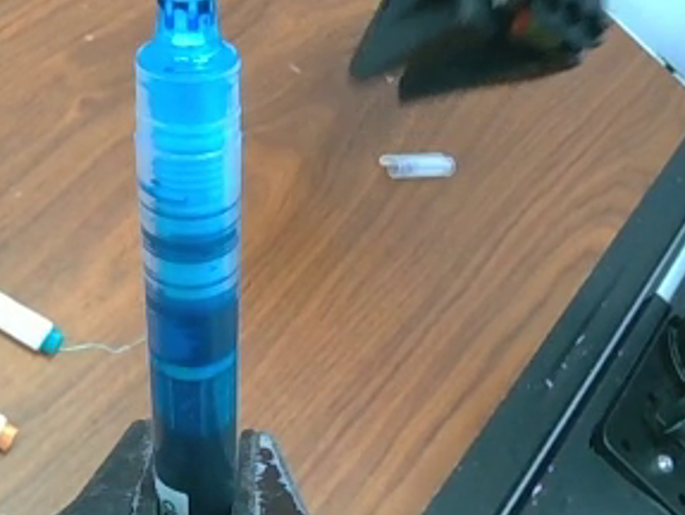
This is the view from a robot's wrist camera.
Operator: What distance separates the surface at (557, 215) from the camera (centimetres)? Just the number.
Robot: 57.8
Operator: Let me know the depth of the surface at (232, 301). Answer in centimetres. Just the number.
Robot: 9.6
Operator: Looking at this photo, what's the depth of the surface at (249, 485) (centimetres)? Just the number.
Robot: 11.3
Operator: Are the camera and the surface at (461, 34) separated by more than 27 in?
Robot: no
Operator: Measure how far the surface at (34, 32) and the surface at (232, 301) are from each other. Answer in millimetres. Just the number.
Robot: 411
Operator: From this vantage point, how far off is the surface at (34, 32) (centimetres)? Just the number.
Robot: 46.3
